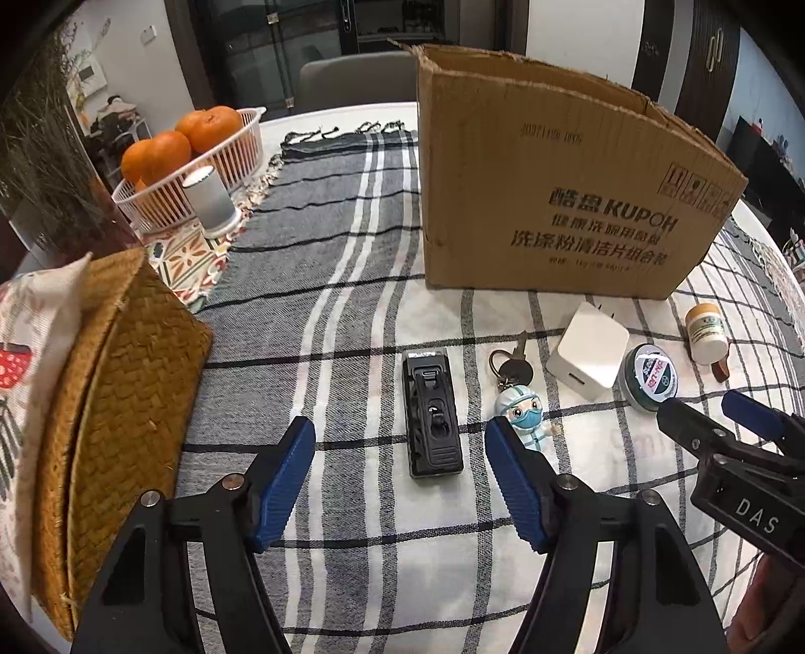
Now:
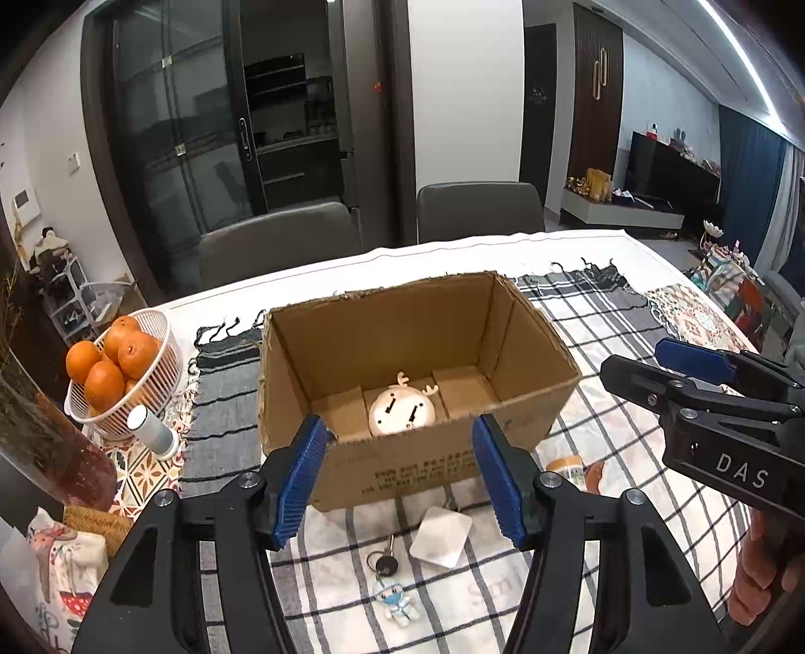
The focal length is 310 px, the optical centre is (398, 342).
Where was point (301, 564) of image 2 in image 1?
[383, 357]
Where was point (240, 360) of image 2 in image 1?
[337, 153]
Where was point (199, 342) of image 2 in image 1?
[288, 143]
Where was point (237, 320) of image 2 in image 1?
[335, 128]
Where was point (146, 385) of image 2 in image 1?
[218, 158]
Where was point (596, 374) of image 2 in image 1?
[714, 265]
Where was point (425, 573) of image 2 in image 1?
[562, 397]
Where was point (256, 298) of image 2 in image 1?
[360, 116]
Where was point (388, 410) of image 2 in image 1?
hidden
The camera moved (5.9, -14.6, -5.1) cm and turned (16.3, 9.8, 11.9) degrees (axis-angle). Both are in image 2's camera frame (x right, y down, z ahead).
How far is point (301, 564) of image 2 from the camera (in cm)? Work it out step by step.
Match in image 1: (383, 357)
Lens distortion: too large to triangulate
Depth by eye ≈ 23.0 cm
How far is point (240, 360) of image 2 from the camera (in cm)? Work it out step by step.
Match in image 1: (337, 153)
Lens distortion: too large to triangulate
Depth by eye ≈ 43.0 cm
